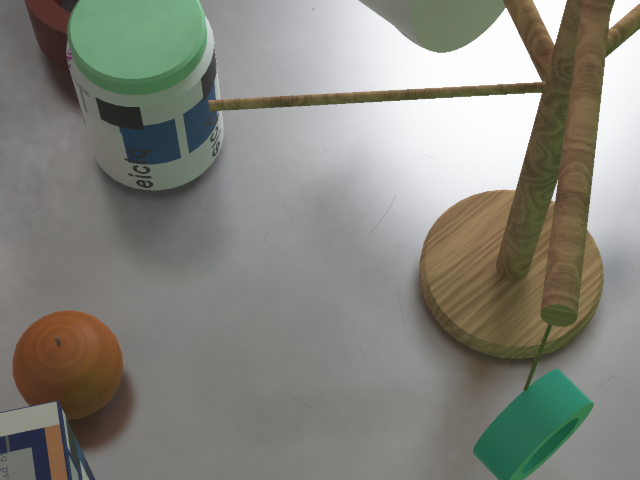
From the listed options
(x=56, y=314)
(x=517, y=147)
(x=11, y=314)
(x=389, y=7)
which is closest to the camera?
(x=389, y=7)

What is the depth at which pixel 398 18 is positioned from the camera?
2.298 ft

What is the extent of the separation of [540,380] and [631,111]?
40.1 centimetres

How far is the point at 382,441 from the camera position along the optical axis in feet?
2.502

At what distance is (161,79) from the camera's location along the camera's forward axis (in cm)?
73.9

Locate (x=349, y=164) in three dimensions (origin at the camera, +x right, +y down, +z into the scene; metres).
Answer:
(0.019, -0.049, 0.851)

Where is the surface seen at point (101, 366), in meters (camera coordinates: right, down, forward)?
(-0.121, 0.070, 0.733)

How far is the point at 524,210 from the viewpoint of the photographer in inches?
28.43

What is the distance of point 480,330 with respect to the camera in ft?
2.561

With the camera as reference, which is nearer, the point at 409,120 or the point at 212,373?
the point at 212,373

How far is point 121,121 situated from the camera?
76.6 centimetres

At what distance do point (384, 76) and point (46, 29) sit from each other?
22.4cm

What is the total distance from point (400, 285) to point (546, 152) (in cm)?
17.3

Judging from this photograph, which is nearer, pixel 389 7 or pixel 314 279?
pixel 389 7

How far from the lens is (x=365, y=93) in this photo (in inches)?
24.48

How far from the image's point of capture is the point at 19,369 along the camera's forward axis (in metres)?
0.733

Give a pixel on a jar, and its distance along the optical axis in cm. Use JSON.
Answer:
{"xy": [146, 88], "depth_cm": 74.2}

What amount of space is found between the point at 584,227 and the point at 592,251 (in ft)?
1.181
